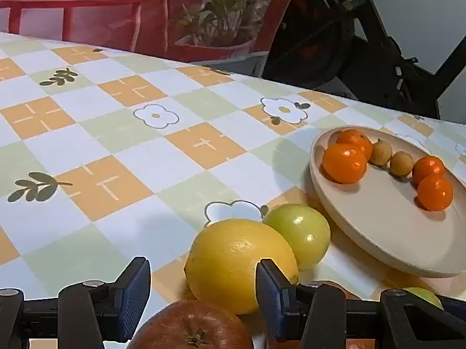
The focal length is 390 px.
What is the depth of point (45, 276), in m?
0.217
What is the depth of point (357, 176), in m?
0.329
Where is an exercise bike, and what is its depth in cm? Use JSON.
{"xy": [317, 49], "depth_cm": 131.6}
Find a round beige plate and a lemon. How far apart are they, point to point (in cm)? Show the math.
Round beige plate: pixel (378, 212), depth ≈ 32.2 cm
Lemon: pixel (227, 249), depth ≈ 19.9 cm
Offset in the image plane ≈ 14.5 cm
Depth offset = 32.2 - 19.9 = 12.3 cm
Total distance = √(offset in the image plane² + depth offset²) = √(14.5² + 12.3²) = 19.0 cm
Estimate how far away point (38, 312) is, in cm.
8.8
